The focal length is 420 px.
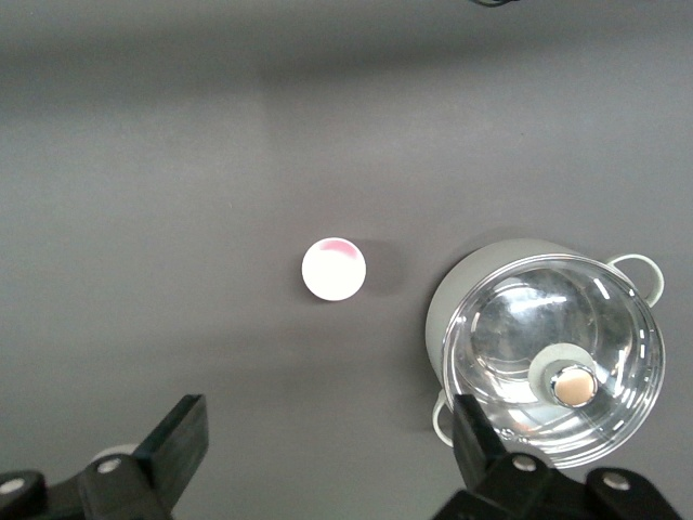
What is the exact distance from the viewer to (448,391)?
0.473 metres

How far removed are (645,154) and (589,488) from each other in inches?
23.45

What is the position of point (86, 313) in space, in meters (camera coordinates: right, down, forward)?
(-0.388, 0.077, 0.613)

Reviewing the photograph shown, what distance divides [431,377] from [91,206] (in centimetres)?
54.4

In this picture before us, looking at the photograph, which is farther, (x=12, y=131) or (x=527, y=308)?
(x=12, y=131)

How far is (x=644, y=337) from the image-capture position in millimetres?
469

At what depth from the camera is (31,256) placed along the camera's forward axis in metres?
0.602

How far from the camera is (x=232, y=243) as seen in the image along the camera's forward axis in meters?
0.589

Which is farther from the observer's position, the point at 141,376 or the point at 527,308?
the point at 141,376

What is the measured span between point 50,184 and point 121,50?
21.2 cm

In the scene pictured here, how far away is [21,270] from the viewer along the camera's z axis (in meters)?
0.606

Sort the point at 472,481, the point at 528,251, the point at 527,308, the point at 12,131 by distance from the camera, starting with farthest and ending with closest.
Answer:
the point at 12,131 > the point at 527,308 > the point at 528,251 > the point at 472,481

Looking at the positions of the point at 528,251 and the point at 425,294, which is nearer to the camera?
the point at 528,251

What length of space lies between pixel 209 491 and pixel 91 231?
1.424 ft

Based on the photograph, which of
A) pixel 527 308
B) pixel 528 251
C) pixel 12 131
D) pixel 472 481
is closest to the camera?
pixel 472 481

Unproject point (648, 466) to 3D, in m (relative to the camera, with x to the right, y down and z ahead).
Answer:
(0.443, 0.304, 0.616)

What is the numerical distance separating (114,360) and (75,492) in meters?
0.601

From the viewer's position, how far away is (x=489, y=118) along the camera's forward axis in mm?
550

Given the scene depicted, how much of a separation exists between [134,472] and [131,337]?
583 mm

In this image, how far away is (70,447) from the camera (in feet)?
2.128

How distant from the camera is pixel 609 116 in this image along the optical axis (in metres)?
0.543

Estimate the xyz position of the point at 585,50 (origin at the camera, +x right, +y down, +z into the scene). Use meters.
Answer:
(0.302, -0.271, 0.532)

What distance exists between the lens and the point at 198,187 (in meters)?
0.578
